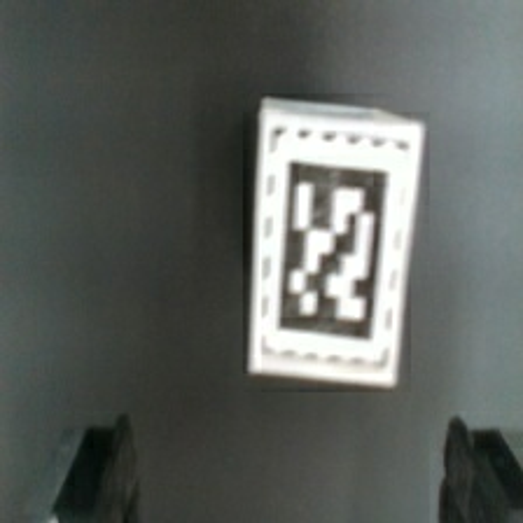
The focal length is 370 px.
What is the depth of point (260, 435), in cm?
11.5
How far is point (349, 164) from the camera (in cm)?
7.0
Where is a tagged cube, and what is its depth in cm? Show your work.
Position in the image: (337, 185)
Endpoints: (254, 235), (410, 251)
Apparent span = √((410 - 254)² + (251 - 235)²) = 157 px
True span ≈ 3.1 cm
Distance from the camera = focal length × true span / apparent span = 370 × 3.1 / 157 = 7.3 cm
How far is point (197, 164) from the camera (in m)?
0.10
